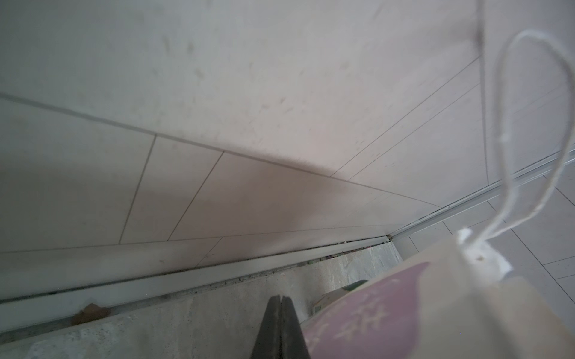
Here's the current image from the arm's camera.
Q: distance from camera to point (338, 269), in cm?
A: Estimated at 46.8 centimeters.
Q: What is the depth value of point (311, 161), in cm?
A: I'd say 18.2 centimeters.
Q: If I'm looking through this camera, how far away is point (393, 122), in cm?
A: About 17.5 centimeters.
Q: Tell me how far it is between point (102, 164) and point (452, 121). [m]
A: About 0.306 meters.
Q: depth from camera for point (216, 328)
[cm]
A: It's roughly 24.8 centimeters from the lens.
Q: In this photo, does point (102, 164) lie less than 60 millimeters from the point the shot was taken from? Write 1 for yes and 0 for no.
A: 0
